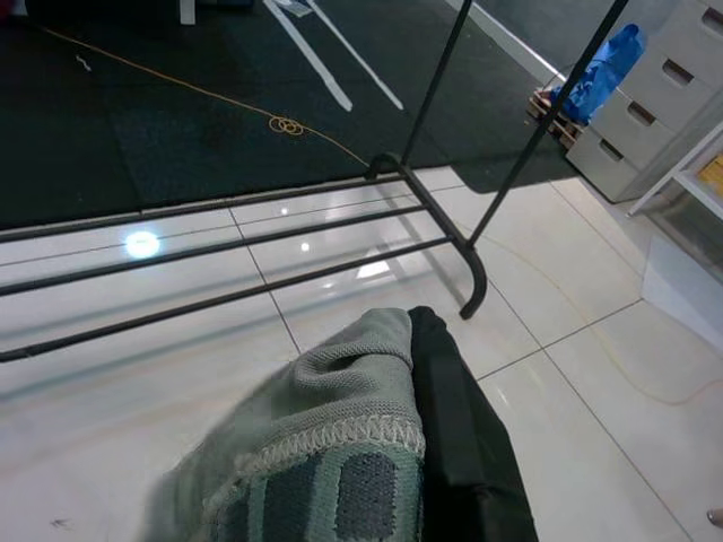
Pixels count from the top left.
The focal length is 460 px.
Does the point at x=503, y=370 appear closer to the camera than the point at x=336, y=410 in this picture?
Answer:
nope
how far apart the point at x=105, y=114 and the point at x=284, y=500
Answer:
50.0 in
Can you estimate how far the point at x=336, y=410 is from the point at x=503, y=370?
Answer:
39.1 in
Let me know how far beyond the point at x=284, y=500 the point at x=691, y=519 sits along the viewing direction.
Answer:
33.7 in
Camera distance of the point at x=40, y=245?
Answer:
33.1 in
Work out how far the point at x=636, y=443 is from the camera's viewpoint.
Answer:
39.1 in
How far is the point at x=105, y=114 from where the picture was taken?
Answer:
43.1 in
